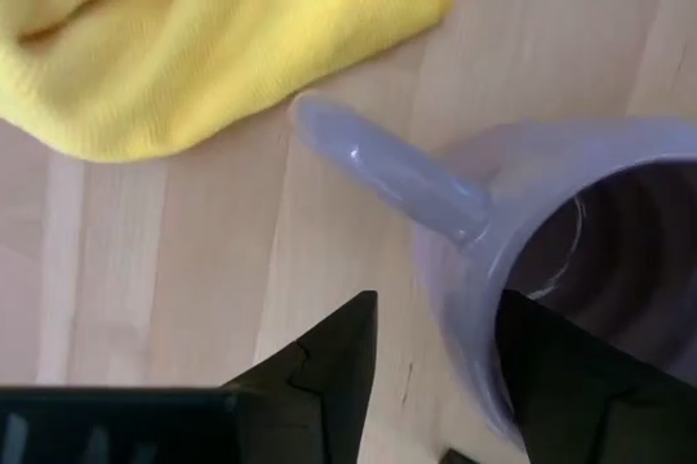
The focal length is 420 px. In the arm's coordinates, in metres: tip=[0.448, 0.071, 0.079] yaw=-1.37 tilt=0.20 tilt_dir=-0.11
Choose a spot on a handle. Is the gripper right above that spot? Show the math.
Handle: at (439, 199)
Where the gripper would land: (440, 308)
Offset right in the image ≈ -0.004 m
Offset up in the image ≈ 0.030 m
Image right, in the arm's axes = (cos(yaw), sin(yaw)) = (cos(-1.37), sin(-1.37)) = (0.199, -0.980)
Image up, in the arm's axes = (-sin(yaw), cos(yaw)) = (0.980, 0.199)
Move = offset right × image right + offset up × image up = -0.004 × (0.199, -0.980) + 0.030 × (0.980, 0.199) = (0.029, 0.010) m
Goal = tip + move = (0.448, 0.071) + (0.029, 0.010) = (0.477, 0.081) m
Length of the move = √(0.029² + 0.010²) = 0.031 m
Lined up (within 0.02 m)? 0.031 ≥ 0.02, so no
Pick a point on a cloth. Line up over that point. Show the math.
Cloth: at (123, 76)
Where the gripper would land: (440, 308)
Offset right in the image ≈ -0.097 m
Offset up in the image ≈ 0.067 m
Image right, in the arm's axes = (cos(yaw), sin(yaw)) = (cos(-1.37), sin(-1.37)) = (0.199, -0.980)
Image up, in the arm's axes = (-sin(yaw), cos(yaw)) = (0.980, 0.199)
Move = offset right × image right + offset up × image up = -0.097 × (0.199, -0.980) + 0.067 × (0.980, 0.199) = (0.046, 0.108) m
Goal = tip + move = (0.448, 0.071) + (0.046, 0.108) = (0.494, 0.179) m
Length of the move = √(0.046² + 0.108²) = 0.117 m
Lined up before moving (within 0.02 m)? 0.117 ≥ 0.02, so no
